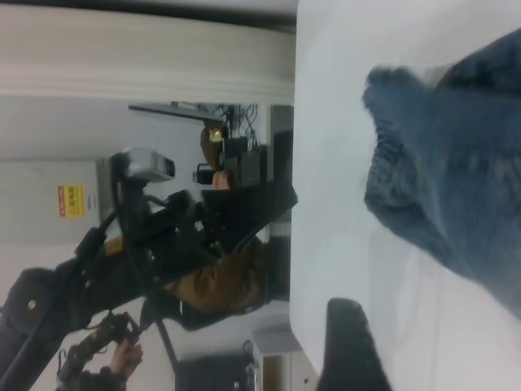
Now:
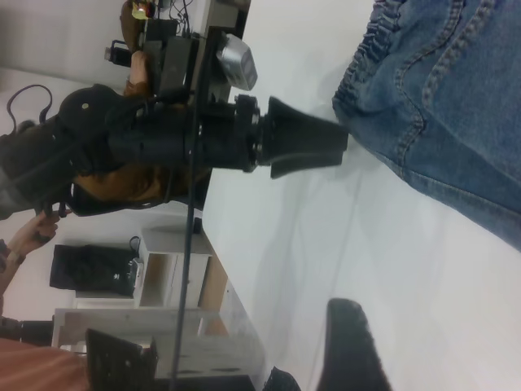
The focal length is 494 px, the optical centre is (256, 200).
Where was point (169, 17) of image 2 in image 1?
[239, 135]
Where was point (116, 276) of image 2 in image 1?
[236, 385]
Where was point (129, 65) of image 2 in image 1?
[212, 184]
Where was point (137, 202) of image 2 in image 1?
[240, 308]
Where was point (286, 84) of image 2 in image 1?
[333, 187]
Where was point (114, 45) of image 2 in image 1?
[199, 168]
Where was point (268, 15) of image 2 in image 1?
[308, 127]
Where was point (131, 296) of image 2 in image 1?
out of view
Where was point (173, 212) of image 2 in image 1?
[277, 311]
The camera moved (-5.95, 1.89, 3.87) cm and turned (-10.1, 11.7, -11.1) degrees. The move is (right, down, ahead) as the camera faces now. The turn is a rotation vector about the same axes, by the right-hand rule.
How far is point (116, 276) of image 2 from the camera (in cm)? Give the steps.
In image 1: (236, 385)
Lens distortion: small
With the camera's turn undone = (236, 385) rotated by (10.1, -11.7, 11.1) degrees = (109, 279)
Shift in x = 109 - 116 = -7 px, too small to triangulate
Depth by eye ~ 316.3 cm
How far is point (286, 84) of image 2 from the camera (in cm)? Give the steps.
In image 1: (333, 187)
Lens distortion: small
With the camera's turn undone = (333, 187) rotated by (10.1, -11.7, 11.1) degrees = (242, 105)
Shift in x = 242 - 286 = -44 px
Pixels from centre = 242 - 256 = -14 px
Depth = (focal length * move right - pixels from centre * move ahead) / shift = (494 * (-5.95) - (-14) * 3.87) / (-44) = (-2939.3 - (-54.18)) / (-44) = -2885.12 / (-44) = 65.6 cm
